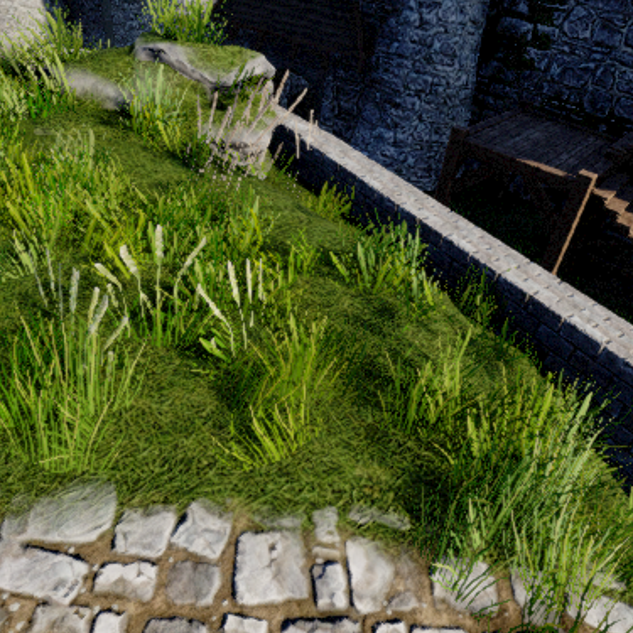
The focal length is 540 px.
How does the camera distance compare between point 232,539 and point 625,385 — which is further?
point 625,385

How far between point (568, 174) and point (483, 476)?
9797 millimetres

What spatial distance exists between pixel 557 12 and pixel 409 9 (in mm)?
4172

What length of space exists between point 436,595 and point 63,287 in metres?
3.26

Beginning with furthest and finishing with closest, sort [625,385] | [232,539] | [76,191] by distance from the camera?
[76,191] > [625,385] > [232,539]

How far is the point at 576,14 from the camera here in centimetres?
1380

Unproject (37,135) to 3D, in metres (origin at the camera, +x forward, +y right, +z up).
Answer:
(6.20, -3.23, 2.12)

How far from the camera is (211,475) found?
311 centimetres

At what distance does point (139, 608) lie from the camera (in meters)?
2.57

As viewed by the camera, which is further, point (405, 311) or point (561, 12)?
point (561, 12)

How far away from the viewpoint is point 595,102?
14.5 metres

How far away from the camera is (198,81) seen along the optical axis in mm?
7043

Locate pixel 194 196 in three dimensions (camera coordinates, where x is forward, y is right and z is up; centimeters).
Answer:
(517, -117, 118)

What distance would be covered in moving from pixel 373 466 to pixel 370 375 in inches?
30.7

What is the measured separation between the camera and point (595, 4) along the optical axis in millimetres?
13409

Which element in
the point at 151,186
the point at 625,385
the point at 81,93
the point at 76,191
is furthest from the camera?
the point at 81,93

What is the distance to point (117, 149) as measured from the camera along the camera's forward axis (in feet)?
20.2

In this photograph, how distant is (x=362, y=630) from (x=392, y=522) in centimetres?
56

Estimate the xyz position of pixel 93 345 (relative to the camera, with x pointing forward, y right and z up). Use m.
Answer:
(3.15, -1.26, -0.15)

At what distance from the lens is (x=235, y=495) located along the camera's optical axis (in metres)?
3.03

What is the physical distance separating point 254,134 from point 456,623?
6.01 meters

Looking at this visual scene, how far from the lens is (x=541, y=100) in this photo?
1541 cm
